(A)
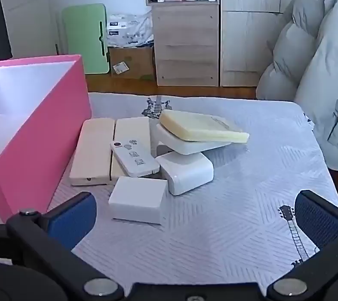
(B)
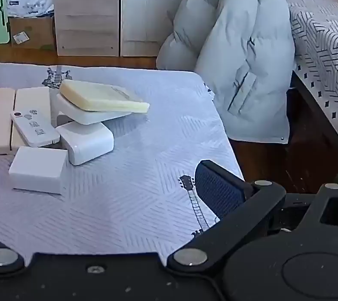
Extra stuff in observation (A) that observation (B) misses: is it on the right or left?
left
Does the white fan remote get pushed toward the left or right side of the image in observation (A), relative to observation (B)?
right
